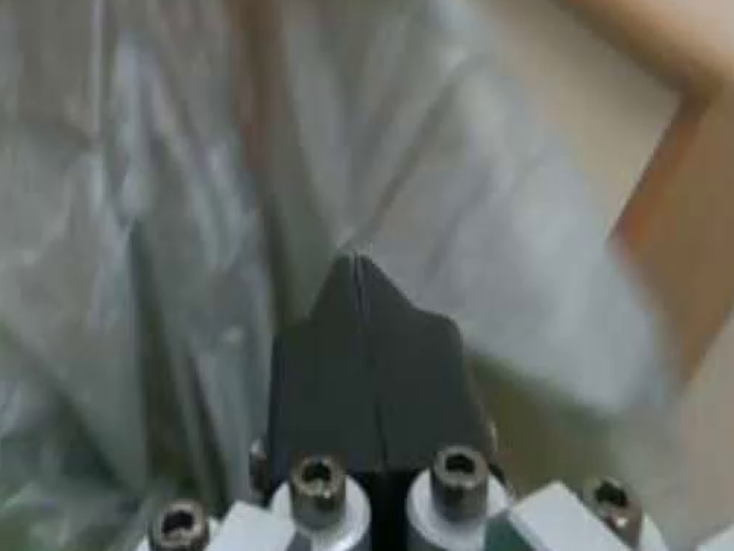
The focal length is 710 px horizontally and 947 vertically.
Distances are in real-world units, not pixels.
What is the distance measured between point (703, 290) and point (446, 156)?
17.10 inches

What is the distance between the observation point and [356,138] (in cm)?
20.9

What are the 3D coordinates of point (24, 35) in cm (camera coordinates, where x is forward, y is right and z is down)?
(18.8, -9.6, -5.0)

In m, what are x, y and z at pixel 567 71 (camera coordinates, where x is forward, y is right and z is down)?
(0.411, 0.112, -0.087)

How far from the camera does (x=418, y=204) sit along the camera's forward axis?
0.200 metres

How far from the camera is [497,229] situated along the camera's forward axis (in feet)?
0.628

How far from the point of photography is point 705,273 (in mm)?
536

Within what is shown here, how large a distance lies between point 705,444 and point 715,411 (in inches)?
1.02

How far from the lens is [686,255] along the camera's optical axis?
1.555ft

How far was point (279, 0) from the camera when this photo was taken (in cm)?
21.7

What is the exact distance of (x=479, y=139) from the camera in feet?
0.641

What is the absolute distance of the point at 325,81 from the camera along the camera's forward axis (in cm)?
21.3

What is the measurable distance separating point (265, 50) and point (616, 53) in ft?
0.792

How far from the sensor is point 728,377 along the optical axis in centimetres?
67.8

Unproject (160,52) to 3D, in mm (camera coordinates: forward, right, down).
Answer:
(211, -64, -51)
